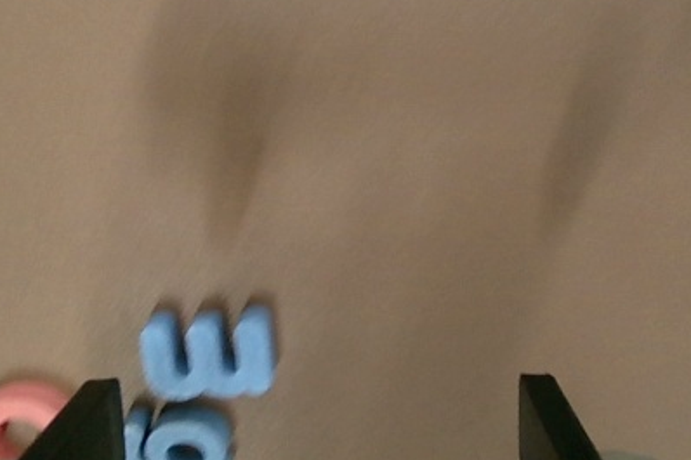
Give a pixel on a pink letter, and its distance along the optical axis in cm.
(11, 414), 19.4 cm
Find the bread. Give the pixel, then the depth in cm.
bread not visible
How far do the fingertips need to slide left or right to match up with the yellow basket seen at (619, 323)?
not in this picture
